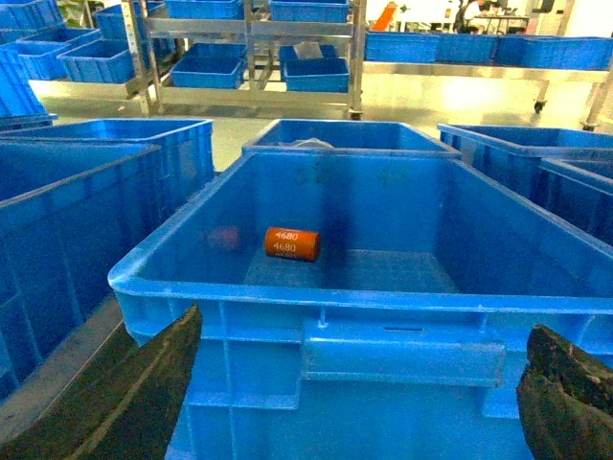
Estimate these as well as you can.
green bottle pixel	Green bottle not visible
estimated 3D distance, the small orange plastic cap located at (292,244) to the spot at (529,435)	50.2 cm
